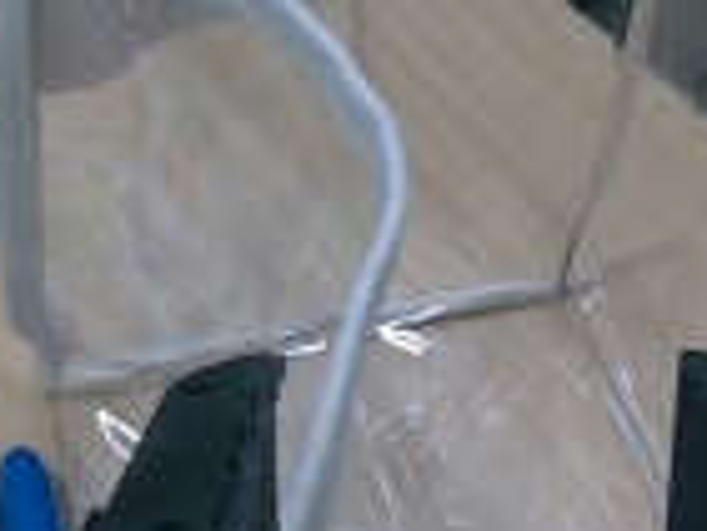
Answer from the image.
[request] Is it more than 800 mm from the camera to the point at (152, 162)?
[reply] no
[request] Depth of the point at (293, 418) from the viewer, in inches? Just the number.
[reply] 14.7
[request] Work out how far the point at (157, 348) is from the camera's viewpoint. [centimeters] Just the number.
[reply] 38.3
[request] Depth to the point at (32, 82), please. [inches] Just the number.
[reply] 9.7
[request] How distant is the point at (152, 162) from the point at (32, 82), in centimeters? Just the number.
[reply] 20.7
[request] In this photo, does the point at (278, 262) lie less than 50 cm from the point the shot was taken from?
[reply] yes
